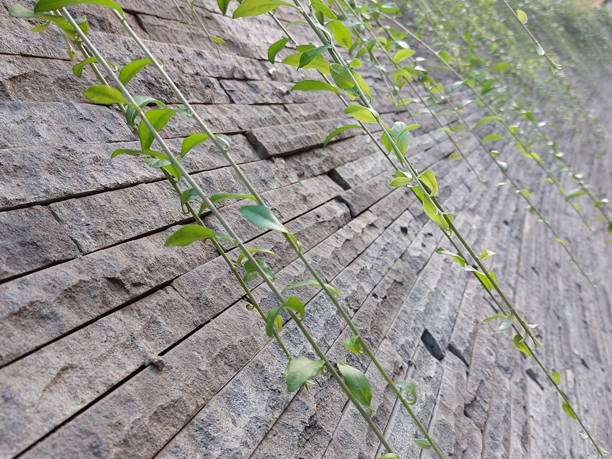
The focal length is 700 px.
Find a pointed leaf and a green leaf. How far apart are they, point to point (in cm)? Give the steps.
Pointed leaf: pixel (189, 235), depth ~ 55.9 cm
Green leaf: pixel (309, 284), depth ~ 55.3 cm
Difference in the image plane ~ 10.3 cm
Depth difference = 55.9 - 55.3 = 0.6 cm
Straight-line distance = sqrt(difference in the image plane**2 + depth difference**2) = sqrt(10.3**2 + 0.6**2) = 10.3 cm
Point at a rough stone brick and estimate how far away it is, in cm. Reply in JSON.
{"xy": [293, 137], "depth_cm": 96.1}
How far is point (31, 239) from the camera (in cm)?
54.9
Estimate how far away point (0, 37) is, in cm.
62.0
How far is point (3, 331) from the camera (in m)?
0.500
